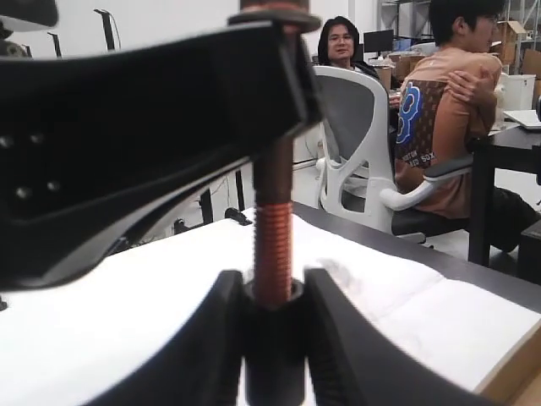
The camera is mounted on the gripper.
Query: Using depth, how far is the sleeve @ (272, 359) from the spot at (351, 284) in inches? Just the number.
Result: 18.8
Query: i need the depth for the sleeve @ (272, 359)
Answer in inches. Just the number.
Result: 4.0
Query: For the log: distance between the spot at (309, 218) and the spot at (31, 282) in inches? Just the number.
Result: 28.1
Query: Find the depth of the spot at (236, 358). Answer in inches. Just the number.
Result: 3.8
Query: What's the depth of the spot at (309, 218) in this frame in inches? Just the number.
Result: 31.5
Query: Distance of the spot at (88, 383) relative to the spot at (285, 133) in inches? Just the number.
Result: 17.2
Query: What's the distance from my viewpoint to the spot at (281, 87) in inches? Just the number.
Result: 3.4
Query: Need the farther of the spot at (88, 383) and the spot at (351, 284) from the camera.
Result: spot at (351, 284)
